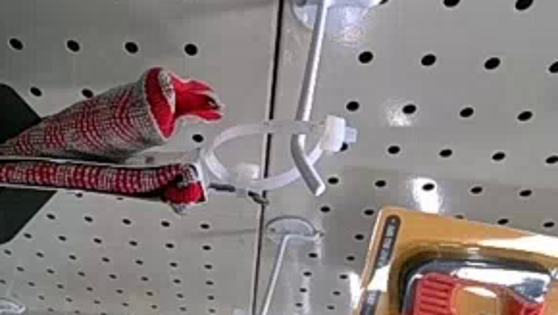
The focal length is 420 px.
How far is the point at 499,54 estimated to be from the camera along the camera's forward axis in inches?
7.89

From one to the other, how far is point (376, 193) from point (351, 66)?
0.10 meters

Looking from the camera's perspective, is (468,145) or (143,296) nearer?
(468,145)

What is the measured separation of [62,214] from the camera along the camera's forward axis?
290 millimetres

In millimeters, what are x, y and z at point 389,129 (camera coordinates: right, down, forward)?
(58, -15, 232)

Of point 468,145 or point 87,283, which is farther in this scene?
point 87,283

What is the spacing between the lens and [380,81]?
0.690ft

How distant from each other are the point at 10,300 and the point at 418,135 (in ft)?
1.39

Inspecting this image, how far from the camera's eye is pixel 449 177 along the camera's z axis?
259 millimetres

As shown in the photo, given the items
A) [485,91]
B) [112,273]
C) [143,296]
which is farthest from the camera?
[143,296]

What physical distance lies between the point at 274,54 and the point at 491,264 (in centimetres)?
15.6

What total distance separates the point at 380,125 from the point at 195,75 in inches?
3.99

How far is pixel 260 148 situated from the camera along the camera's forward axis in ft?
0.80

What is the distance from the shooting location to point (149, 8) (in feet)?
0.59

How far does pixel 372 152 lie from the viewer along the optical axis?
0.803 feet

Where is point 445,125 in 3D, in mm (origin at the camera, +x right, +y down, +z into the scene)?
(86, -17, 230)

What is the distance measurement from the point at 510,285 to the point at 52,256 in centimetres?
32.9

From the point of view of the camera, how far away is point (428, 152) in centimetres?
24.4

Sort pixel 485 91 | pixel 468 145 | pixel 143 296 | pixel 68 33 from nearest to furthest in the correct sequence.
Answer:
pixel 68 33
pixel 485 91
pixel 468 145
pixel 143 296

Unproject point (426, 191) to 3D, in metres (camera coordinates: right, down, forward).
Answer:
(0.089, 0.021, 0.267)

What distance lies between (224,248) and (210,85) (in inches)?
6.07

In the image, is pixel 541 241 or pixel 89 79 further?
pixel 541 241

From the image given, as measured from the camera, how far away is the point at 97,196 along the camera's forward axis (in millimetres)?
274
